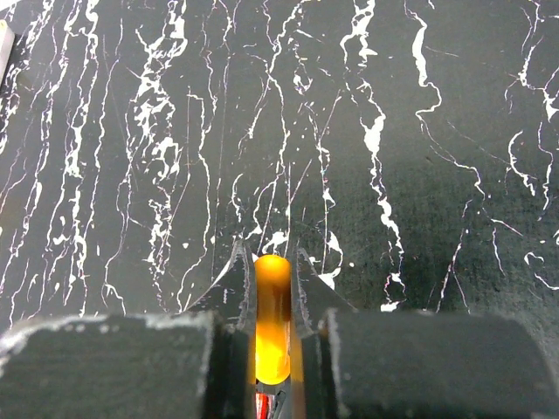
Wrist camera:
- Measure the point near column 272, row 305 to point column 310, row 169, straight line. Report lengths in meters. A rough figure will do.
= 0.15
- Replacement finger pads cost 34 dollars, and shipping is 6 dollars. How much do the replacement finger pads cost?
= 34 dollars
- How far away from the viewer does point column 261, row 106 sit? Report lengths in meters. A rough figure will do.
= 0.28
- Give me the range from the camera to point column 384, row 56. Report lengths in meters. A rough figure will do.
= 0.25
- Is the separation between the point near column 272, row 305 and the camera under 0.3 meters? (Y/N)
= Y
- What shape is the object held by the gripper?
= Long with rounded ends
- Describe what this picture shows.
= A dark gripper holds a small orange and yellow object above a black surface with white marble-like veins.
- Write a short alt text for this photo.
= Gripper holding a small orange object over a black and white marbled surface.
